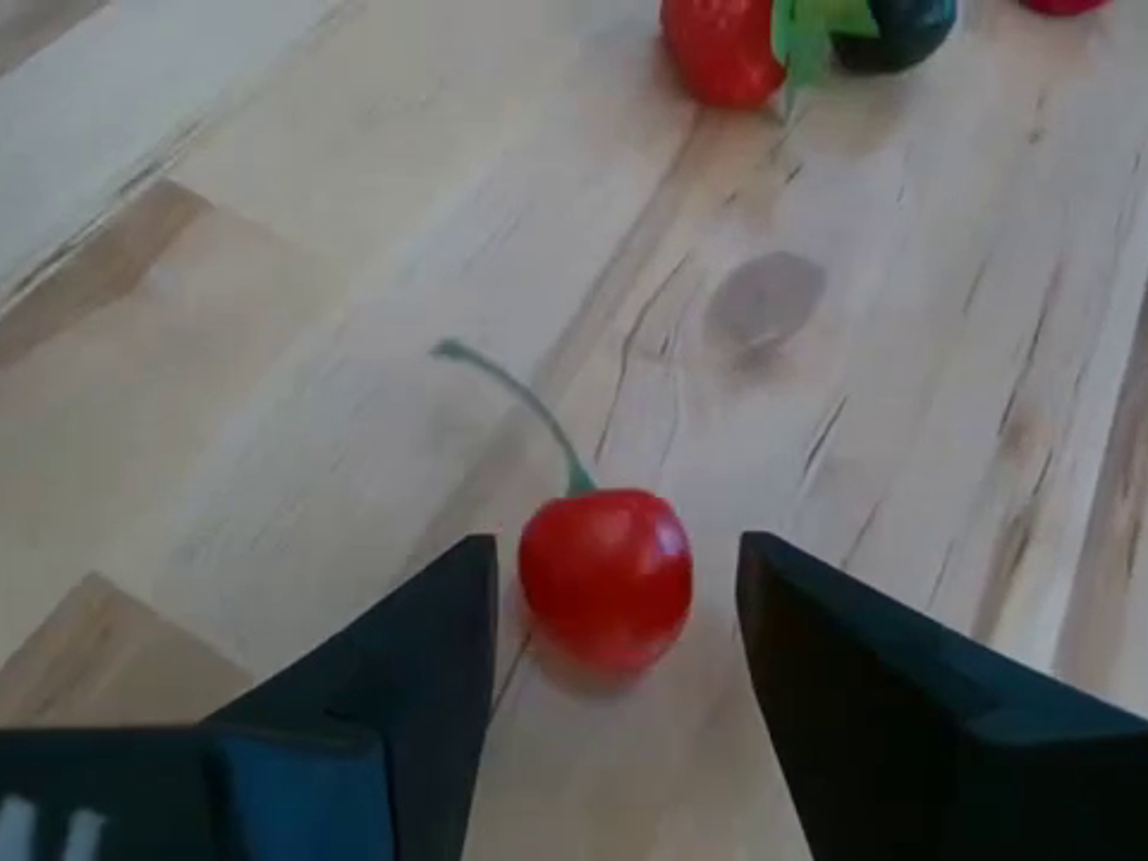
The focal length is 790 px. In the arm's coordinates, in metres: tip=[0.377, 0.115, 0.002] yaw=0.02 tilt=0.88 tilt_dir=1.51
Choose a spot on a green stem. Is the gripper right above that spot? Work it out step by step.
Green stem: pixel (575, 469)
Spot straight below the gripper: (627, 568)
Error right in the image: about -0.007 m
Error up in the image: about 0.018 m
Image right, in the arm's axes = (cos(yaw), sin(yaw)) = (cos(0.02), sin(0.02)) = (1.000, 0.020)
Image up, in the arm's axes = (-sin(yaw), cos(yaw)) = (-0.020, 1.000)
Move = error right * image right + error up * image up = -0.007 * (1.000, 0.020) + 0.018 * (-0.020, 1.000) = (-0.007, 0.018) m
Goal = tip + move = (0.377, 0.115) + (-0.007, 0.018) = (0.370, 0.133) m
Distance to move = sqrt((-0.007)^2 + 0.018^2) = 0.019 m
Lined up (within 0.02 m)? 0.019 < 0.02, so yes
